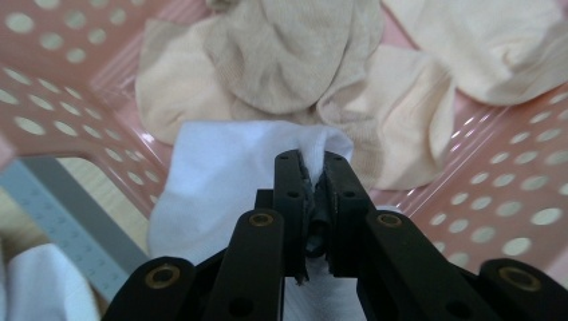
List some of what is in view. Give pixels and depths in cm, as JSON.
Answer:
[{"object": "bunched beige cloth", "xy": [281, 54], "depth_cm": 14.8}]

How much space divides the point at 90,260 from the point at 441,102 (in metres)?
0.174

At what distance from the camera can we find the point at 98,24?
14.8 cm

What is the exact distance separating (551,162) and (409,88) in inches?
2.86

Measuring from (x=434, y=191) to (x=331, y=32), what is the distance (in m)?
0.107

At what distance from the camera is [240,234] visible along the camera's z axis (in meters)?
0.067

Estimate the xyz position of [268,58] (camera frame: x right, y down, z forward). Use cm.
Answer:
(-0.8, -5.2, 14.8)

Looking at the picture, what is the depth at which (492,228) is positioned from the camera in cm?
11.8

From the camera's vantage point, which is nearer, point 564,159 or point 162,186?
point 564,159

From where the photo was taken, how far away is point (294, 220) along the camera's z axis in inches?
3.16

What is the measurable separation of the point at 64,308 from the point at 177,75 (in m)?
0.137

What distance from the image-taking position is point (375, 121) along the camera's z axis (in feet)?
0.521

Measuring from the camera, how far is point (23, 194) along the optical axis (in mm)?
89

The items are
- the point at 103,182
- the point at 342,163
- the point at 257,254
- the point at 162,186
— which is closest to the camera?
the point at 257,254

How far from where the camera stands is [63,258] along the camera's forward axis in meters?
0.149

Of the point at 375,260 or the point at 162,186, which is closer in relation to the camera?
the point at 375,260

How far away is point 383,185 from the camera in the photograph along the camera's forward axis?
6.57 inches

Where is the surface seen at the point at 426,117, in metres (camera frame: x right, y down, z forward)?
(0.081, -0.025, 0.164)
